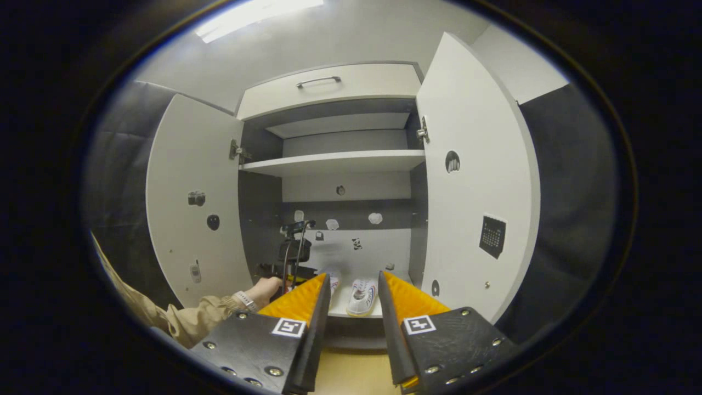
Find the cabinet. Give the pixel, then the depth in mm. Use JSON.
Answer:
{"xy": [329, 82], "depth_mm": 354}

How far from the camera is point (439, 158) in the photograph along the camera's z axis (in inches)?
10.84

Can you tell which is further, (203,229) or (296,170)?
(296,170)

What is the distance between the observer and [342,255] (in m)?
0.648

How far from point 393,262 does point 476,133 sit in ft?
1.941

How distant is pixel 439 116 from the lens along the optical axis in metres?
0.237

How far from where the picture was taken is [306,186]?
0.652 m

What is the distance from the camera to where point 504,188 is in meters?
0.116

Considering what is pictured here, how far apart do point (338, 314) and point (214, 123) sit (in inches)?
25.44

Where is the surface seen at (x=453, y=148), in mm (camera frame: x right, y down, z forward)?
(147, -88, 217)

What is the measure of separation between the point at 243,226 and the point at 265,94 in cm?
44.8

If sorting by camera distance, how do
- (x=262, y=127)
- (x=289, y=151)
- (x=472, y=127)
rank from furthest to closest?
(x=289, y=151) > (x=262, y=127) > (x=472, y=127)

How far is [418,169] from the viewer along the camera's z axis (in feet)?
1.518

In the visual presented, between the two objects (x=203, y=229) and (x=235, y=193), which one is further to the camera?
(x=235, y=193)

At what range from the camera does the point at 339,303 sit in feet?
1.429

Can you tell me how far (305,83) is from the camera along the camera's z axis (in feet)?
1.187

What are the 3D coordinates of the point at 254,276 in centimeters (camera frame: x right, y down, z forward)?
(-31.1, 27.0, 45.1)

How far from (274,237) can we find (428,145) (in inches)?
23.26
